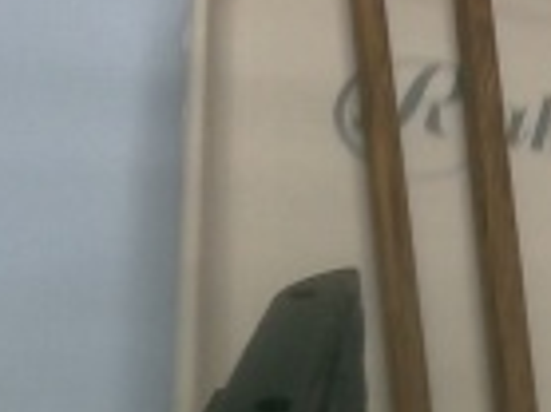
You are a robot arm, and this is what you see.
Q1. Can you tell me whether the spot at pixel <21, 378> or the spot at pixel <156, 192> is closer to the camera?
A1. spot at pixel <21, 378>

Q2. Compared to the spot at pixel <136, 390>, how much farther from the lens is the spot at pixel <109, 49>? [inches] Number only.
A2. 1.5

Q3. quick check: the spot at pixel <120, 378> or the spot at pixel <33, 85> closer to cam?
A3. spot at pixel <120, 378>

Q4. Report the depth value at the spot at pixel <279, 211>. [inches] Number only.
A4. 6.1

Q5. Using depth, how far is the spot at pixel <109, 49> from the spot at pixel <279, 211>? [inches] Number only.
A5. 1.8

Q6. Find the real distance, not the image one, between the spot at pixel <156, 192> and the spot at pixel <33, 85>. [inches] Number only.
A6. 1.2

